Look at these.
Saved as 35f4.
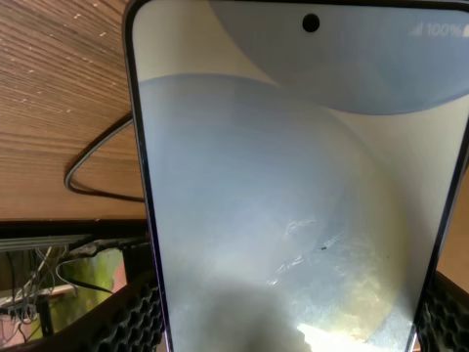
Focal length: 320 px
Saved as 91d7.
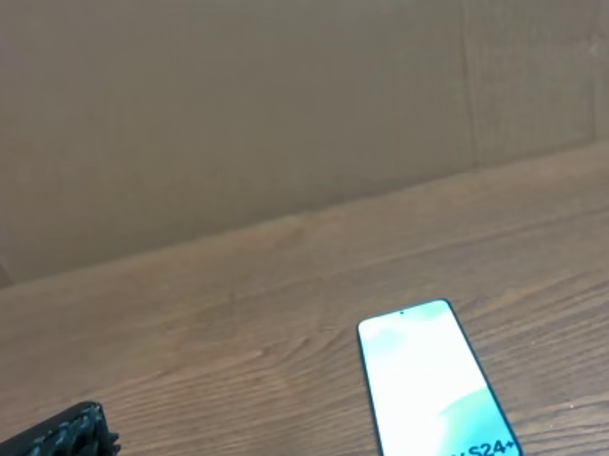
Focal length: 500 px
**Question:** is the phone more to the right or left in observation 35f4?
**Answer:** right

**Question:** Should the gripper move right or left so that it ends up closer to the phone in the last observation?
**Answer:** right

